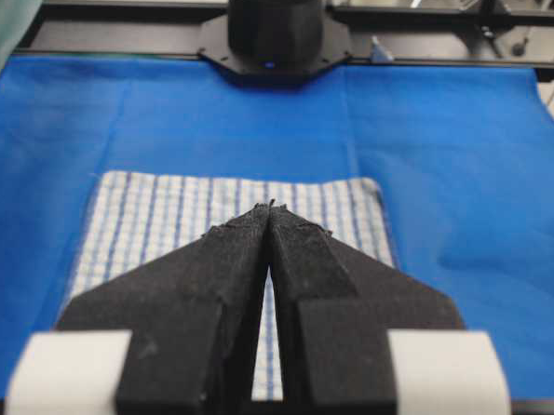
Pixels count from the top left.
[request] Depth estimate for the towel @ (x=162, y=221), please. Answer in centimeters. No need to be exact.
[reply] About 54 centimeters.
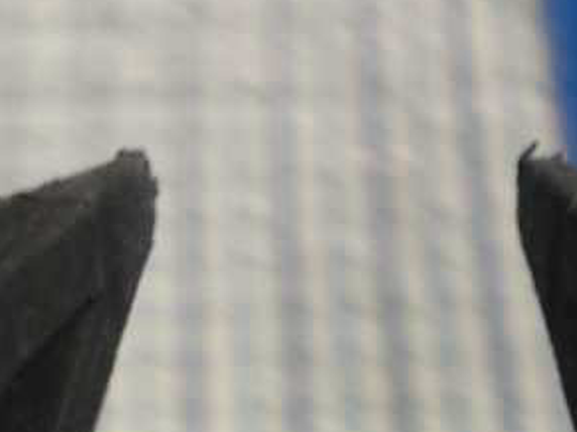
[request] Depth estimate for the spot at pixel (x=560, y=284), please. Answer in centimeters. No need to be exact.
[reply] About 15 centimeters.
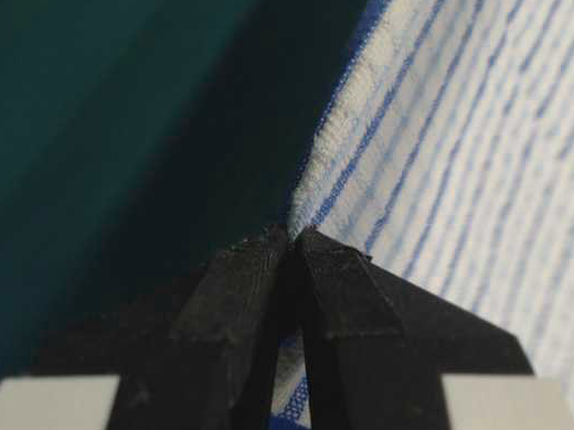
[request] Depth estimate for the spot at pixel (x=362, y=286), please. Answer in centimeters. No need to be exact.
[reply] About 11 centimeters.
